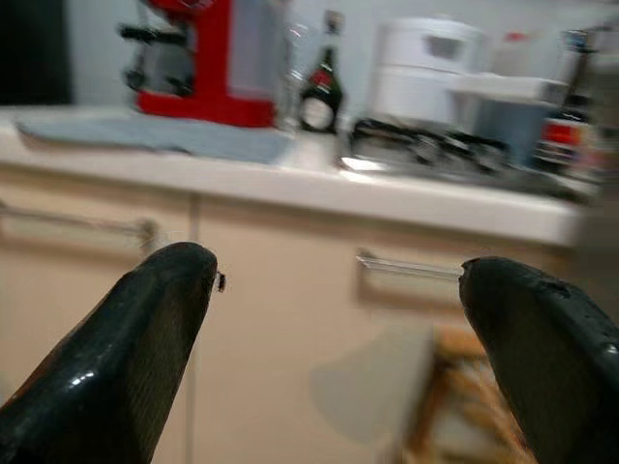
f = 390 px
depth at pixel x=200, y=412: 0.525 meters.
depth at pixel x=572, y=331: 0.064 meters.
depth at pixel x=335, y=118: 0.832 meters.
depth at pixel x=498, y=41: 0.884 meters.
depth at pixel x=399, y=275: 0.427 meters.
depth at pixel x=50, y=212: 0.443 meters.
